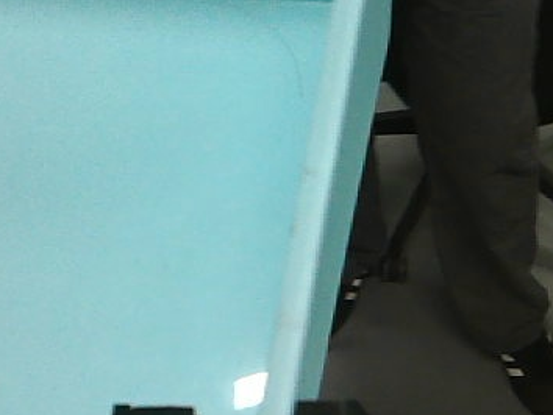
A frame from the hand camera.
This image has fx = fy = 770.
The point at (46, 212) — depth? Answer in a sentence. The range from the camera to the point at (46, 212) is 8.5 inches.
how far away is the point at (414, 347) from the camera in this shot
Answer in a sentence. The distance between the camera and the point at (414, 347) comes out to 54.8 inches.
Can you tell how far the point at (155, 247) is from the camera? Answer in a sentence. The point at (155, 247) lies at roughly 8.5 inches from the camera.
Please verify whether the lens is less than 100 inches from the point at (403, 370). Yes.
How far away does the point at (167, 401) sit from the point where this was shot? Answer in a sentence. The depth of the point at (167, 401) is 7.8 inches.
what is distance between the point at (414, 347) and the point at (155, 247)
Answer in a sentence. The estimated distance from the point at (155, 247) to the point at (414, 347) is 48.5 inches.
